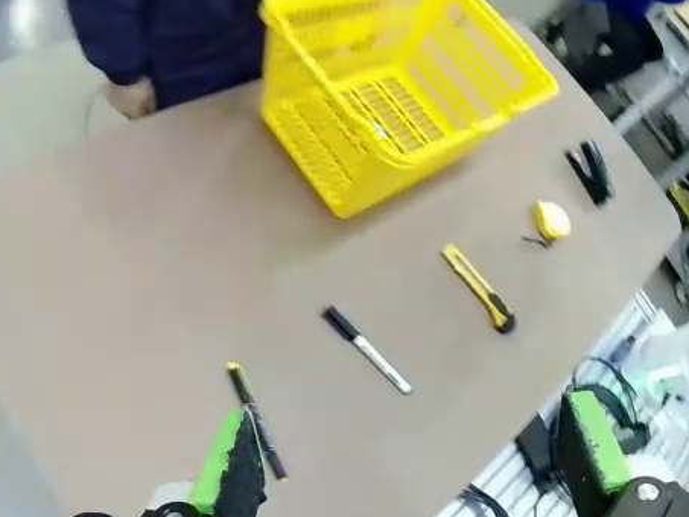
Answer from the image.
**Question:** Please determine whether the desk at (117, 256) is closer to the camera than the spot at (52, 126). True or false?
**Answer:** true

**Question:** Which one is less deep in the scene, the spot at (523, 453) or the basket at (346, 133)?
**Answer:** the basket at (346, 133)

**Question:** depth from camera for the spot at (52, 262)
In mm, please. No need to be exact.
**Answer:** ~539mm

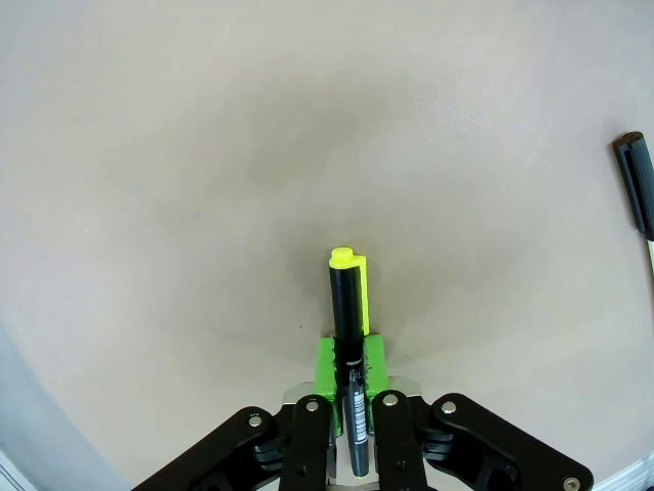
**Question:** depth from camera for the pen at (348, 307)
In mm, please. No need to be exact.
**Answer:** ~138mm

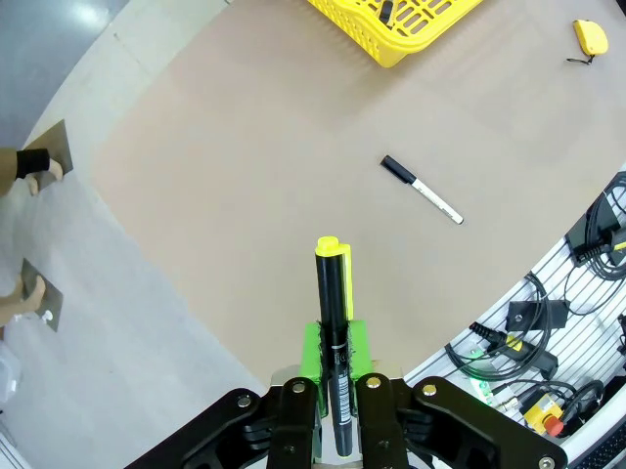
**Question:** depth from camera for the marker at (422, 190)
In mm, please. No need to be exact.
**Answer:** ~454mm

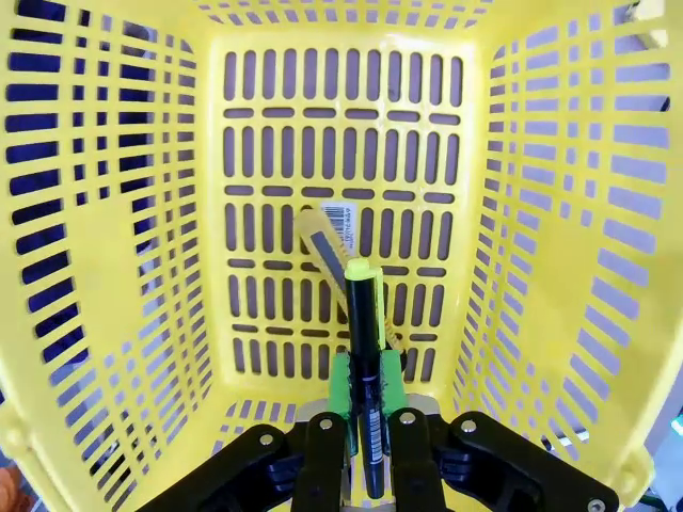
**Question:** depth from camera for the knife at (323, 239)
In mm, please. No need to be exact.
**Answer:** ~259mm

